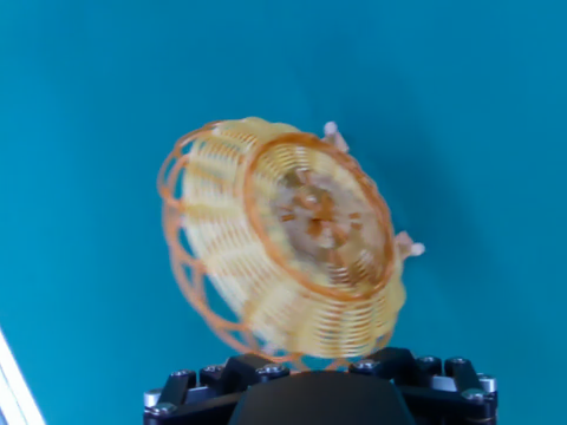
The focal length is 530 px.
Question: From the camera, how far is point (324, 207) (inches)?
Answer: 15.2

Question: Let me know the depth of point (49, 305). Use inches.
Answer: 20.4

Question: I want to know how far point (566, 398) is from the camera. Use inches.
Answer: 18.2

